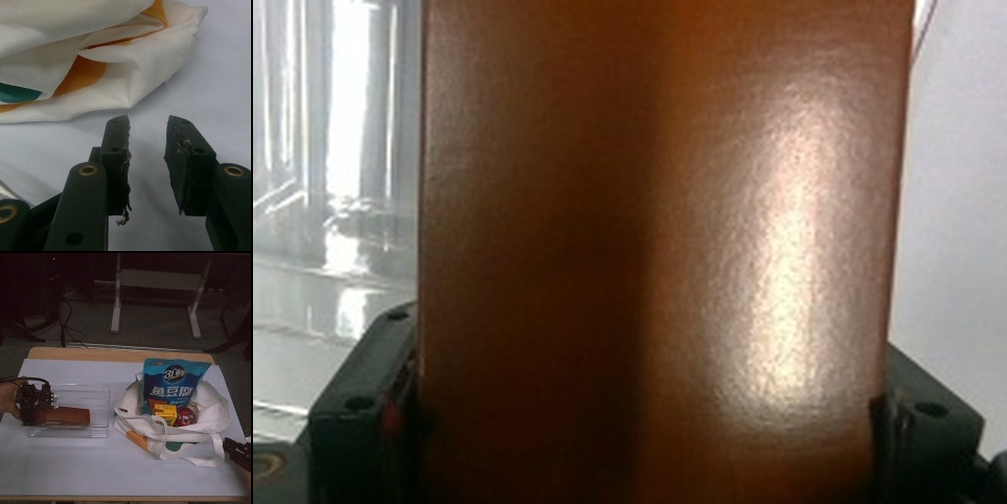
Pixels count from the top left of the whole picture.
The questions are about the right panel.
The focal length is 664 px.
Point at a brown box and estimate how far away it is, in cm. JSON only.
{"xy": [660, 285], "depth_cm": 7.5}
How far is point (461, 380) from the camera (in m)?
0.078
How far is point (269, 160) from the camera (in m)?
0.184
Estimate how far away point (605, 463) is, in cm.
7.8
